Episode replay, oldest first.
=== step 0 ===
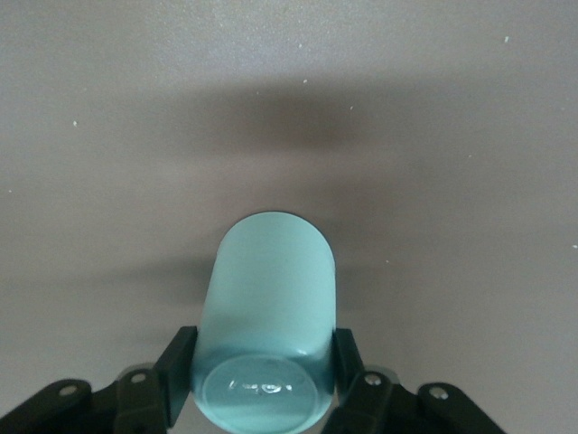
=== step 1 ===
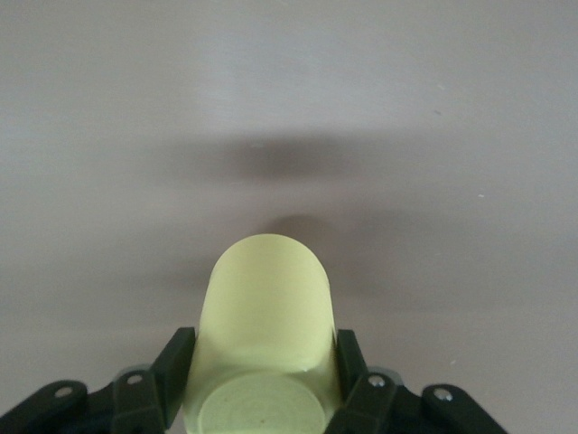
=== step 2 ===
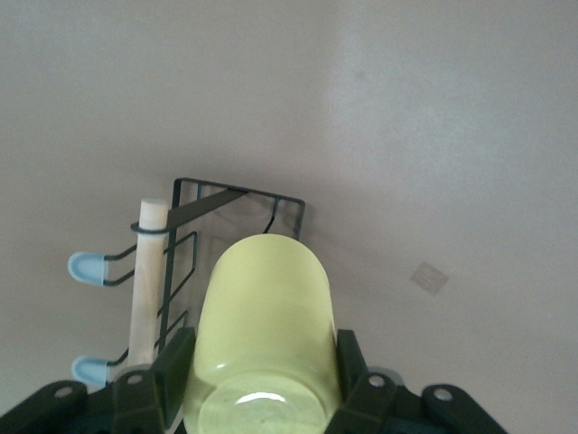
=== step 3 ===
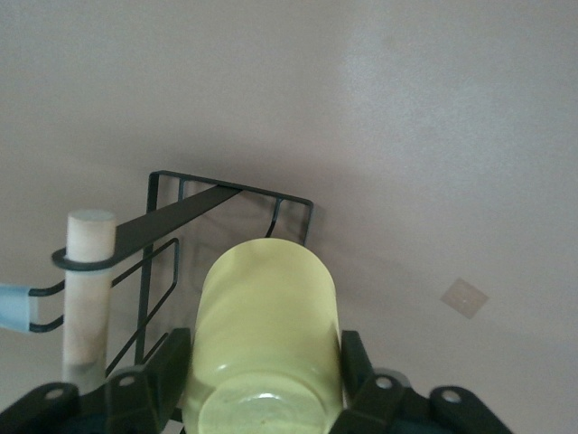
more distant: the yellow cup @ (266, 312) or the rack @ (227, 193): rack
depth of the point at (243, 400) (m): 0.11
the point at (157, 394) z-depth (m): 0.12
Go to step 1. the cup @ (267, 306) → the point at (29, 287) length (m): 0.23
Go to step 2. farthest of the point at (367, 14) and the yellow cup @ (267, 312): point at (367, 14)
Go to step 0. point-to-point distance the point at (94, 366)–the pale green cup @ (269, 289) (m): 0.18
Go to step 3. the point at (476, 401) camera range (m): 0.10
